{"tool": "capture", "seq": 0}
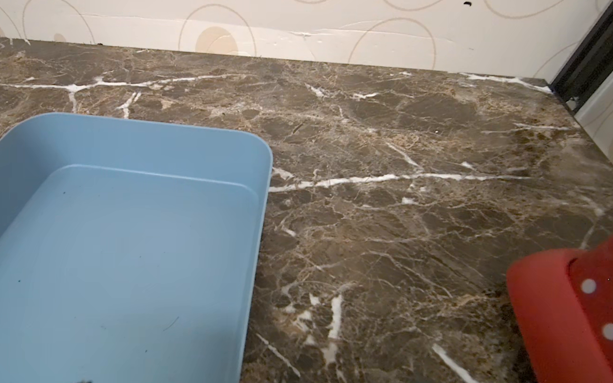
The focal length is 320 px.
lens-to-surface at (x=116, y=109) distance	289mm
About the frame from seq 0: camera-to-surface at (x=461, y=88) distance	381mm
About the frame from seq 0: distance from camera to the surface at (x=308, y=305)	188mm
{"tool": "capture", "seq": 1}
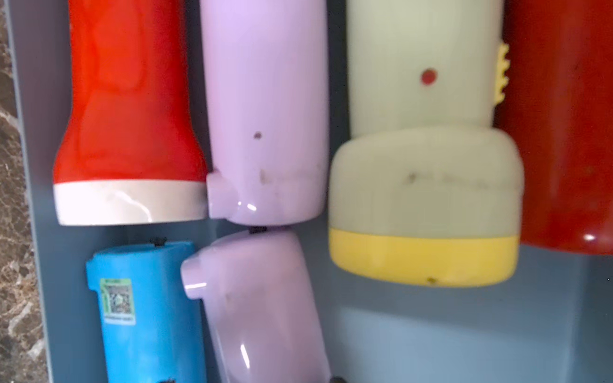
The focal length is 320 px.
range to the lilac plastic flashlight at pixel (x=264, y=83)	83mm
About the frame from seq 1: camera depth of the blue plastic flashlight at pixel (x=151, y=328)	97mm
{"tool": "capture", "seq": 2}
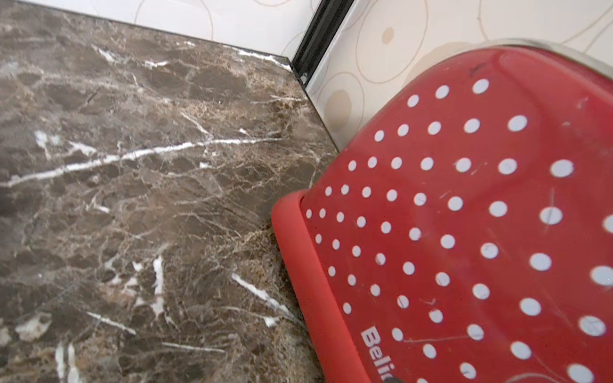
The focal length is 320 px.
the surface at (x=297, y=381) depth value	206mm
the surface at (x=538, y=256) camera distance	140mm
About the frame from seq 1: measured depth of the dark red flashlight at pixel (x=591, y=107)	86mm
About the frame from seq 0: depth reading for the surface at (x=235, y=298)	180mm
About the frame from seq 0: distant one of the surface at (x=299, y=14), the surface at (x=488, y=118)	the surface at (x=299, y=14)
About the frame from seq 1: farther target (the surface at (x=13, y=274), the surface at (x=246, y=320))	the surface at (x=13, y=274)
